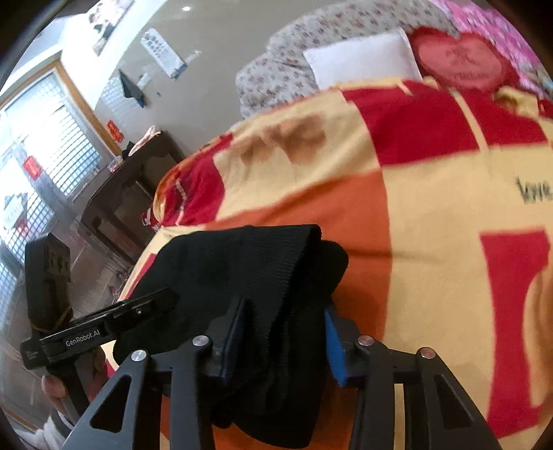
Input: i need the depth for pixel 254,378
Round it.
Output: Looks like 0.09 m.
Input: i need the depth for pixel 292,235
Round it.
Output: Looks like 0.12 m.
Input: i need the depth for pixel 204,111
Round it.
Output: Looks like 1.23 m.
Input: i need the depth for pixel 142,177
Round it.
Output: Looks like 1.93 m.
